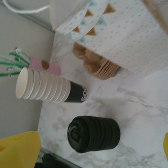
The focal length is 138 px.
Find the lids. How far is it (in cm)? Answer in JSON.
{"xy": [94, 134], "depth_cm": 32.3}
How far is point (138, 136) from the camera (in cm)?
35.0
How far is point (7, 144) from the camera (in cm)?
7.1
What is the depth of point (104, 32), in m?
0.215
